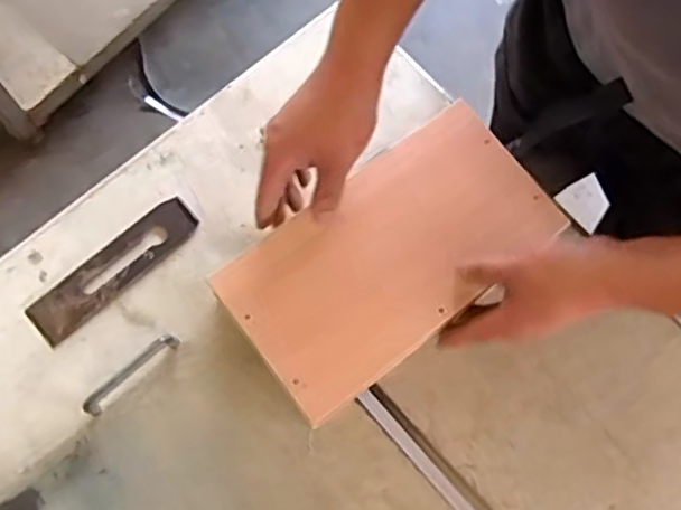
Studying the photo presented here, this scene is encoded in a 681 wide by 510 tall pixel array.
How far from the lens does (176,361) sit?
2.016 ft

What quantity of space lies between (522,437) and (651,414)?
0.392 feet

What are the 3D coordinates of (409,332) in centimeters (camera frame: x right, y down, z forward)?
(5.4, 6.1, 55.9)

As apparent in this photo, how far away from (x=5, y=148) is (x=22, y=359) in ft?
2.964

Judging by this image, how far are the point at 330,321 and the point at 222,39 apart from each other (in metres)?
1.053

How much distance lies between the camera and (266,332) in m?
0.558

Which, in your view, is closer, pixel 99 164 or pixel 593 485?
pixel 593 485

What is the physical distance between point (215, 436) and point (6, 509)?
0.574 ft

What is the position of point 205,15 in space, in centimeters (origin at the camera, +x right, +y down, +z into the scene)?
(-27.6, -49.1, 144.7)

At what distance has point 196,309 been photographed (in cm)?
62.5

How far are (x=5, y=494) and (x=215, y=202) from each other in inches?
11.87

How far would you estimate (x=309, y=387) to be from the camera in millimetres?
543

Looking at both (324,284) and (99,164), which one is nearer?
(324,284)

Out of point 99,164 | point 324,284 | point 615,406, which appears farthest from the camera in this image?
point 99,164

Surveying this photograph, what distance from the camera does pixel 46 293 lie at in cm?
62.5

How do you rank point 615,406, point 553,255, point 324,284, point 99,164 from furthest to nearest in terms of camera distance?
point 99,164 → point 615,406 → point 324,284 → point 553,255

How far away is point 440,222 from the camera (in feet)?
1.922

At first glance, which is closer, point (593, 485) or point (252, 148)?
point (593, 485)

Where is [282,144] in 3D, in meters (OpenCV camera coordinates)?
(-0.043, -0.083, 0.533)

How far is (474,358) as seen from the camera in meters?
0.627

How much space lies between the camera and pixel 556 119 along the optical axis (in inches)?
22.70

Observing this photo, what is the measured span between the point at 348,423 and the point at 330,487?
54mm

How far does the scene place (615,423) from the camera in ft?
2.048
